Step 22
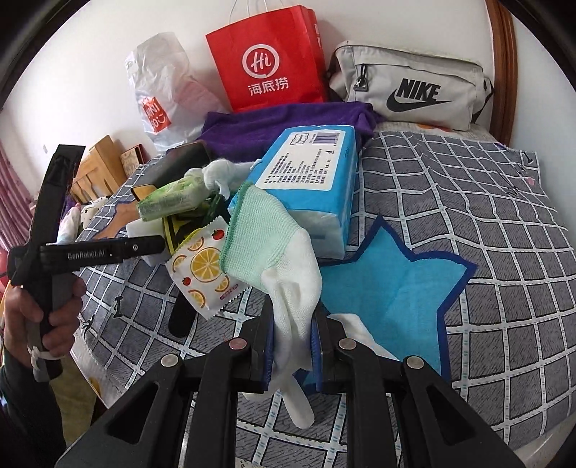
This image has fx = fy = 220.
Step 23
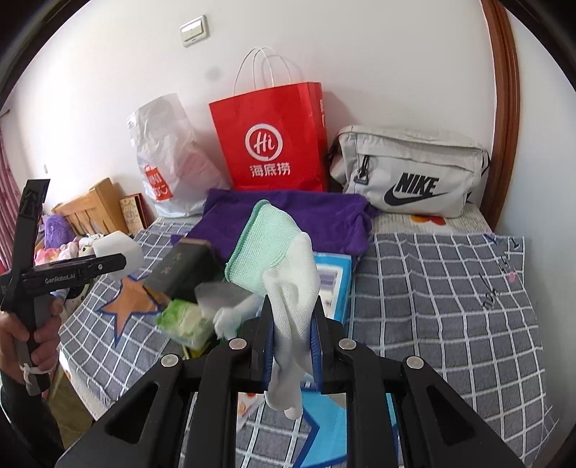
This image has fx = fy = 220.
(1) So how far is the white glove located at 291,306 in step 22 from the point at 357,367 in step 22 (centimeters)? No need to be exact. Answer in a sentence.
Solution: The distance separating the white glove located at 291,306 in step 22 and the point at 357,367 in step 22 is roughly 5 centimeters.
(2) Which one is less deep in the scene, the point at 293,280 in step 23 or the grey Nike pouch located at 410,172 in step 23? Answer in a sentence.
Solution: Depth-wise, of the point at 293,280 in step 23 and the grey Nike pouch located at 410,172 in step 23, the nearer is the point at 293,280 in step 23.
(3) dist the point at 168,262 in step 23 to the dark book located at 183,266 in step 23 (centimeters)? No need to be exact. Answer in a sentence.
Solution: The distance from the point at 168,262 in step 23 to the dark book located at 183,266 in step 23 is 4 centimeters.
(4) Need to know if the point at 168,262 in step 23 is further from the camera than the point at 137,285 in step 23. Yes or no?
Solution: no
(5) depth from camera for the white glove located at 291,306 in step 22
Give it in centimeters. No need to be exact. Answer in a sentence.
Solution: The depth of the white glove located at 291,306 in step 22 is 10 centimeters.
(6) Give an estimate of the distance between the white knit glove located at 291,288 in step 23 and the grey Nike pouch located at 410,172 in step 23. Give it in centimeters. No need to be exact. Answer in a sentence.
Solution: The vector from the white knit glove located at 291,288 in step 23 to the grey Nike pouch located at 410,172 in step 23 has a length of 39 centimeters.
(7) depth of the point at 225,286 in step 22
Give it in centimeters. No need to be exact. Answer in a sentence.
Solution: Measured from the camera, the point at 225,286 in step 22 is 17 centimeters away.
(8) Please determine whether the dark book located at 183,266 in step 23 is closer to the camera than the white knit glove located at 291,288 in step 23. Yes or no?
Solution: no
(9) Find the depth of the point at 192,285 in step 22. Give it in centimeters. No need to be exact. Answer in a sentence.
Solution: Relative to the camera, the point at 192,285 in step 22 sits at a depth of 16 centimeters.
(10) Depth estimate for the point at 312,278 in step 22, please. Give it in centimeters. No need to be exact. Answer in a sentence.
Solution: The distance between the lens and the point at 312,278 in step 22 is 11 centimeters.
